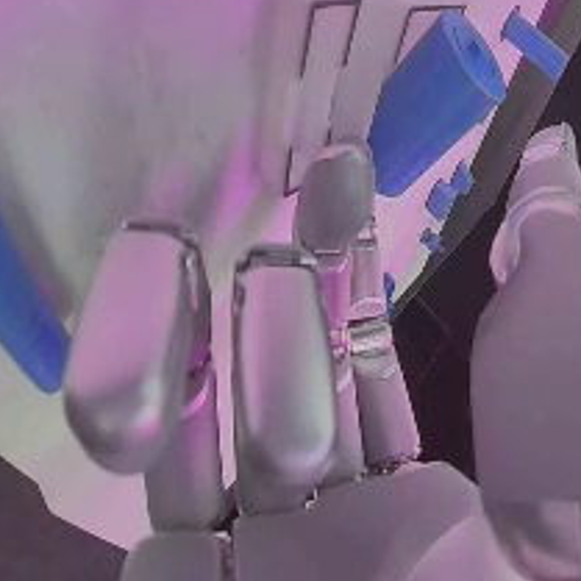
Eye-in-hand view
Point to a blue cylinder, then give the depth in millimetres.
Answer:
(432, 101), 110 millimeters
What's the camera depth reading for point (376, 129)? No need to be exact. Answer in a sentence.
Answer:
The camera is 129 millimeters from point (376, 129).
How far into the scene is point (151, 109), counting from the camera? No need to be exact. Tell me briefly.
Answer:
Looks like 88 millimeters.
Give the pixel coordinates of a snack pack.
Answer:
This photo doesn't show any snack pack.
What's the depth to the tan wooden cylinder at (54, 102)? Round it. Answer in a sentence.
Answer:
No tan wooden cylinder in view, so I can't say.
